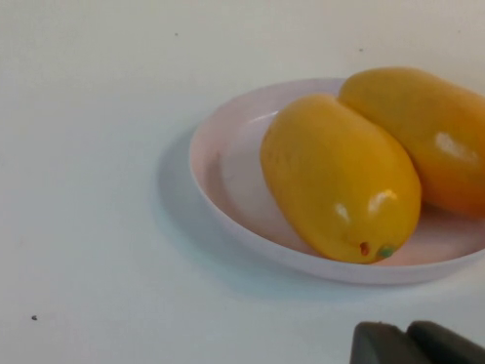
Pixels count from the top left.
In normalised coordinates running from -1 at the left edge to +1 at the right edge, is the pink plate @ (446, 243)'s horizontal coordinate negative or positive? positive
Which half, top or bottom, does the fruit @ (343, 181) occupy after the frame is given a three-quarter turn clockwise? top
